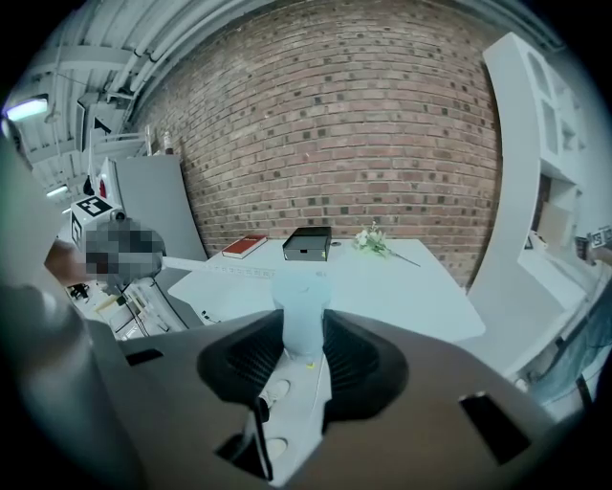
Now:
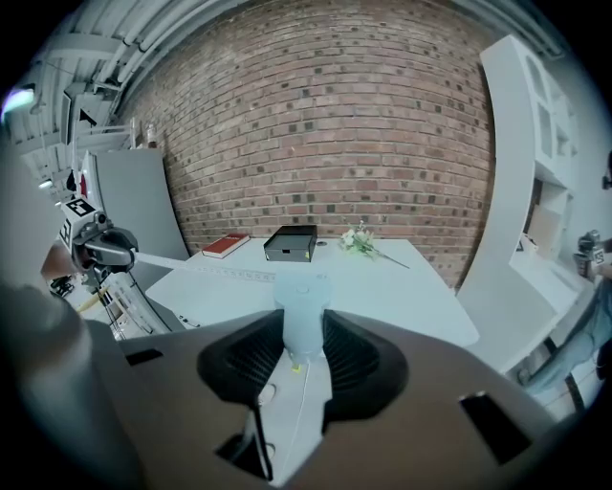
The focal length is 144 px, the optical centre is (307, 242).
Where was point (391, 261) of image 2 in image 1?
[403, 260]
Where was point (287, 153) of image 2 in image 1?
[302, 159]
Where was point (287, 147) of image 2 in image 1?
[302, 153]
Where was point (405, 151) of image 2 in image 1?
[414, 154]
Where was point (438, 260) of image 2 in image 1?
[449, 259]
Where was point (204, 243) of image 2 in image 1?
[222, 245]
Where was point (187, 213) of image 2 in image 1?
[205, 216]
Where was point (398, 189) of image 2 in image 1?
[408, 190]
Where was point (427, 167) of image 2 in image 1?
[436, 168]
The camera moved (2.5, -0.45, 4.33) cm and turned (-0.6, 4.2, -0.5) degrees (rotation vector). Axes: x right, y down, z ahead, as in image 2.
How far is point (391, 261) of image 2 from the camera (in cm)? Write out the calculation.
In image 1: (403, 260)
Lens distortion: too large to triangulate
Depth ≈ 54.1 cm
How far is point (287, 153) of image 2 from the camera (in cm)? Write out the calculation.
In image 1: (302, 159)
Lens distortion: too large to triangulate
Depth ≈ 65.0 cm
